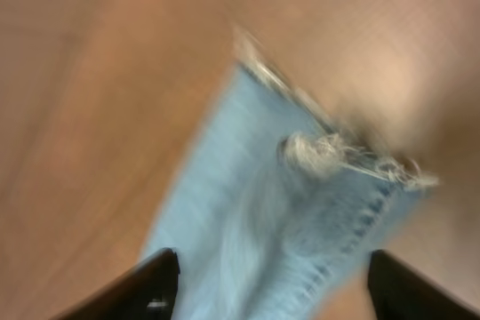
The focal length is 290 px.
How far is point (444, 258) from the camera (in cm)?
17.9
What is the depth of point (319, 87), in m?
0.195
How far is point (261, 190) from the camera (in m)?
0.231
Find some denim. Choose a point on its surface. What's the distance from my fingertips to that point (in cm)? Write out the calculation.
Where the fingertips would meet: pixel (272, 264), depth ≈ 9.5 cm
Denim: pixel (274, 226), depth ≈ 23.2 cm
Ahead = object depth − fingertip depth = 23.2 − 9.5 = 13.7 cm
Right of the fingertips ≈ 0.1 cm
Down from the fingertips ≈ 1.9 cm
Total distance = √(ahead² + right² + down²) = √(13.7² + 0.1² + 1.9²) = 13.8 cm
